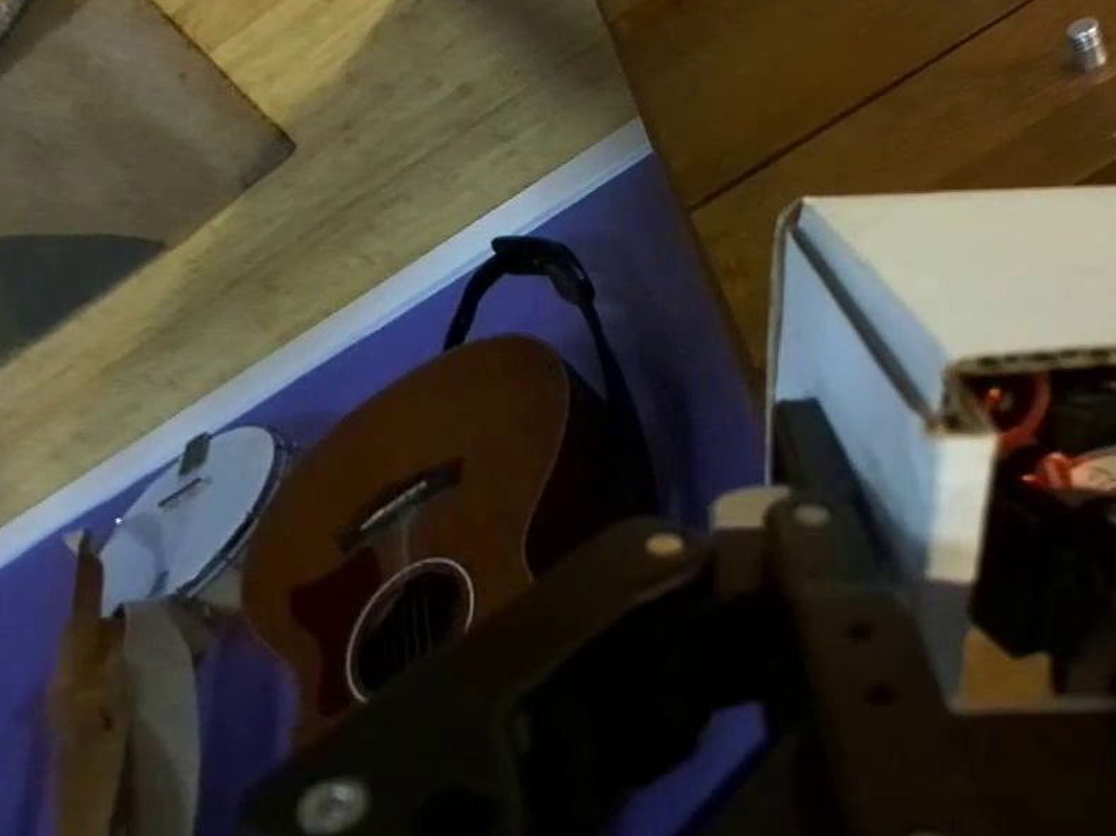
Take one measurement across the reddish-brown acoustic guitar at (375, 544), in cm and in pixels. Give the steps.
Actual size ≈ 34.3 cm
Edges: (256, 629), (593, 391)
Size in pixels = √((593 − 256)² + (629 − 391)²) = 413 px
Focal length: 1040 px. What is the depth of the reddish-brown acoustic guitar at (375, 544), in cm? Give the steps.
Depth = focal length × actual size ÷ size in pixels = 1040 × 34.3 ÷ 413 = 86.4 cm
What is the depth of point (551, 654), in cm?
10.1
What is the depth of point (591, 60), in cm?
139.1
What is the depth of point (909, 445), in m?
0.127
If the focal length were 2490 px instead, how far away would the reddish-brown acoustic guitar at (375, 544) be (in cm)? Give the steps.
Depth = focal length × actual size ÷ size in pixels = 2490 × 34.3 ÷ 413 = 206.8 cm
